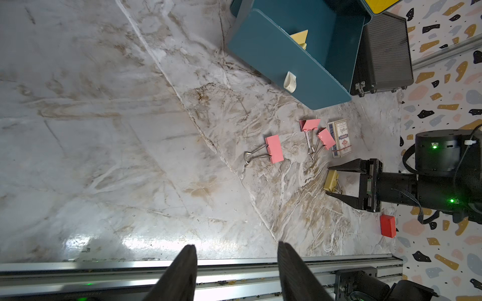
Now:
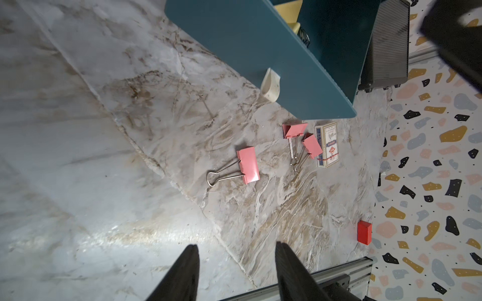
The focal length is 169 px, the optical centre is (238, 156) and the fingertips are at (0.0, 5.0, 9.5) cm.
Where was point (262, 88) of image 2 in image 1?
[285, 84]
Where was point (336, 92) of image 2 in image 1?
[333, 82]
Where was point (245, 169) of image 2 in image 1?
[271, 152]
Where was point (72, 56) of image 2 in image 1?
[169, 76]
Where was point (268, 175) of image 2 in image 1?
[290, 160]
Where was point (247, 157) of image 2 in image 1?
[273, 143]
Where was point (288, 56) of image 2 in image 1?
[300, 61]
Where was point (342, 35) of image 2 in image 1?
[339, 48]
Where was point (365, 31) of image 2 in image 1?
[354, 44]
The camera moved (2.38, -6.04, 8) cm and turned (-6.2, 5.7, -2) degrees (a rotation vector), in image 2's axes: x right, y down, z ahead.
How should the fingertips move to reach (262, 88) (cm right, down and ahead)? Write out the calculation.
Same point in image 1: (285, 84)
Lens distortion: small, but non-square pixels can throw off triangulation
Depth ≈ 14.7 cm
Right of the camera ≈ 2.1 cm
Down from the camera ≈ -5.6 cm
Offset = (right, down, depth) - fingertips = (2.1, -5.6, 14.7) - (0.0, 5.0, 9.5) = (2.1, -10.6, 5.2) cm
Between the fingers? no
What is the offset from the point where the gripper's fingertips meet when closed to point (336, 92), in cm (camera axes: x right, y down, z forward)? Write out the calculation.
Same point in image 1: (333, 82)
Lens distortion: small, but non-square pixels can throw off triangulation
Depth ≈ 14.7 cm
Right of the camera ≈ 8.5 cm
Down from the camera ≈ -5.3 cm
Offset = (right, down, depth) - fingertips = (8.5, -5.3, 14.7) - (0.0, 5.0, 9.5) = (8.5, -10.3, 5.2) cm
Between the fingers? no
